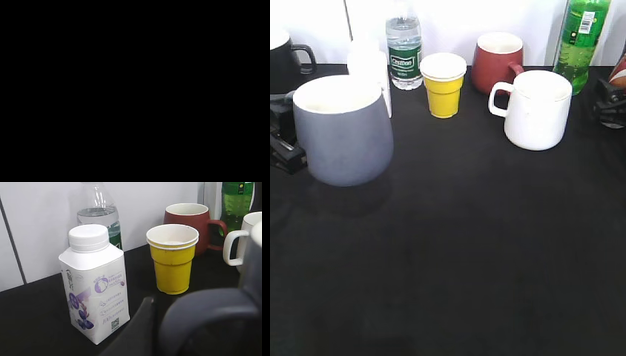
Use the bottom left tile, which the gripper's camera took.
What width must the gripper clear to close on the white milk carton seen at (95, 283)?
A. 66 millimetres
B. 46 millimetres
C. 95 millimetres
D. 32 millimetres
A
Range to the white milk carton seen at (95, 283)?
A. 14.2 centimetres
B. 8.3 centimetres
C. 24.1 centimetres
C
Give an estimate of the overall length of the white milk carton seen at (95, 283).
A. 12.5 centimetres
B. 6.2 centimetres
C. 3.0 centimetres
A
